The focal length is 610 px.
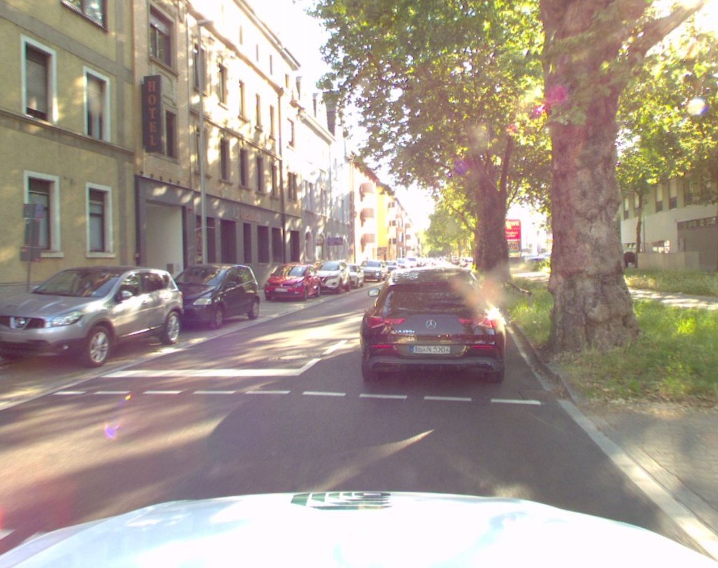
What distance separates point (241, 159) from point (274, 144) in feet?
16.7

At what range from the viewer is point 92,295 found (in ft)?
33.4

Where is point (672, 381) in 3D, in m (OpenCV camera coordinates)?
(3.44, 1.05, 6.98)

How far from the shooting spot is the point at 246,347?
1153cm

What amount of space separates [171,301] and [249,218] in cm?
1842

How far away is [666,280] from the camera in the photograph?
24.4 m

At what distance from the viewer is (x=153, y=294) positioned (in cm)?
1161

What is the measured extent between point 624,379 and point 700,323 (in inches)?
166

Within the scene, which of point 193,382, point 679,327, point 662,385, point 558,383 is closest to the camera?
point 662,385

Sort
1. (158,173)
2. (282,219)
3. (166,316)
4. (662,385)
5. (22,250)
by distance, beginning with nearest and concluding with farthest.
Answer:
(662,385), (166,316), (22,250), (158,173), (282,219)

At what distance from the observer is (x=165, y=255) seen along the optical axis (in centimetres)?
2307

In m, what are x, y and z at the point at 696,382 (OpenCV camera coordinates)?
(3.58, 1.02, 6.76)

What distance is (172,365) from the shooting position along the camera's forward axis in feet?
31.6

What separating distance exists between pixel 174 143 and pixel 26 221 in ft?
30.2

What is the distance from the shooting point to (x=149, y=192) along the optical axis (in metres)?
20.0

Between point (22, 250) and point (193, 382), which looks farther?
point (22, 250)

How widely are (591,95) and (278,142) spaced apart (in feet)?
98.3

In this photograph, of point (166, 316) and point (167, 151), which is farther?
point (167, 151)

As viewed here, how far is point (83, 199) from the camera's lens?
1674 cm

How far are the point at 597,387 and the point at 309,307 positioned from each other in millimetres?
14282

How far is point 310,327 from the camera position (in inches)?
561

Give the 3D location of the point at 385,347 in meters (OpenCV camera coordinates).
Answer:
(0.27, 0.70, 6.94)

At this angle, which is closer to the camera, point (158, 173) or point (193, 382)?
point (193, 382)
